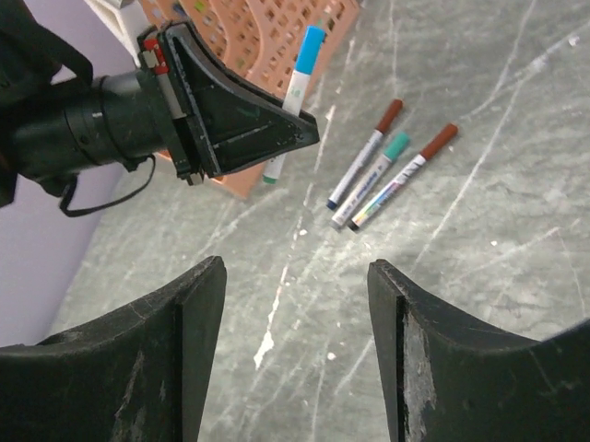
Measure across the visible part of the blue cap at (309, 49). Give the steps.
True size ≈ 3.0 cm
Endpoints: (302, 71), (317, 27)
Apparent size = sqrt((317 - 302)^2 + (71 - 27)^2) = 46 px
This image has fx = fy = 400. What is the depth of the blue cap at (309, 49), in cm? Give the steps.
Distance = focal length * true size / apparent size = 400 * 3.0 / 46 = 26.1 cm
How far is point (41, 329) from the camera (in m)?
0.707
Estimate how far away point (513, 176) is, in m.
0.337
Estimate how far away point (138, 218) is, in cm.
68.4
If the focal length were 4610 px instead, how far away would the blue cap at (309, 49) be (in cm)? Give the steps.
Distance = focal length * true size / apparent size = 4610 * 3.0 / 46 = 300.7 cm
